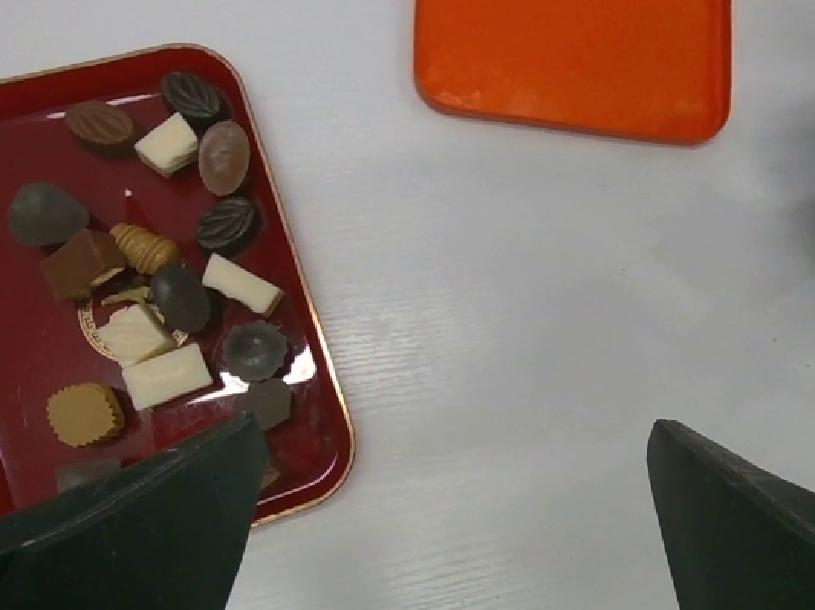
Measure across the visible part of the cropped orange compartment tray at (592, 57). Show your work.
True size ≈ 19.0 cm
Edges: (415, 62), (730, 62)
Apparent size = 730 - 415 = 315 px
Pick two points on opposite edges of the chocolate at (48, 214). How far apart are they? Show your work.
True size ≈ 2.9 cm
Edges: (48, 184), (48, 245)
Apparent size = 245 - 184 = 61 px
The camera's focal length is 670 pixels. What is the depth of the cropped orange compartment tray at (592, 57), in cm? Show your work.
Depth = focal length · true size / apparent size = 670 · 19.0 / 315 = 40.4 cm
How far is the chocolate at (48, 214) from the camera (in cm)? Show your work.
Depth = focal length · true size / apparent size = 670 · 2.9 / 61 = 31.9 cm
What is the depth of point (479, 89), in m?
0.37
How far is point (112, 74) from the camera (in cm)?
32.9
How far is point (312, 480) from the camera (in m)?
0.33
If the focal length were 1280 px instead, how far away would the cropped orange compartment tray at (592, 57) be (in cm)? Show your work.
Depth = focal length · true size / apparent size = 1280 · 19.0 / 315 = 77.2 cm
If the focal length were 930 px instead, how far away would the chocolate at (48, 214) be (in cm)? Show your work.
Depth = focal length · true size / apparent size = 930 · 2.9 / 61 = 44.2 cm
